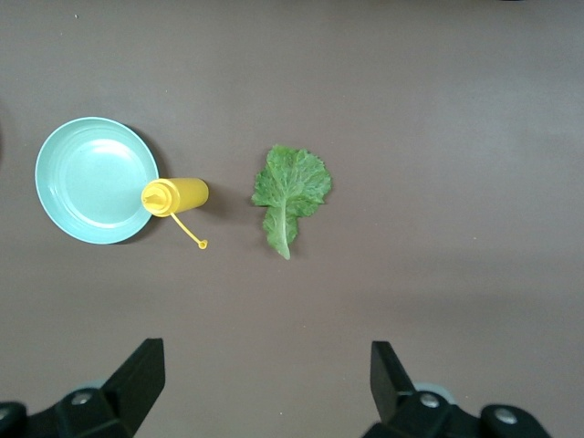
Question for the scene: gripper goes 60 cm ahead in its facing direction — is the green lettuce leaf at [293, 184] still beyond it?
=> no
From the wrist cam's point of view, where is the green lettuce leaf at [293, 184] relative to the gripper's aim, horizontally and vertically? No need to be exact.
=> right: 1 cm, up: 7 cm
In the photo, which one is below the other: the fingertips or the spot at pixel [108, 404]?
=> the spot at pixel [108, 404]
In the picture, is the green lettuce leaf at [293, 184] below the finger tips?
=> no
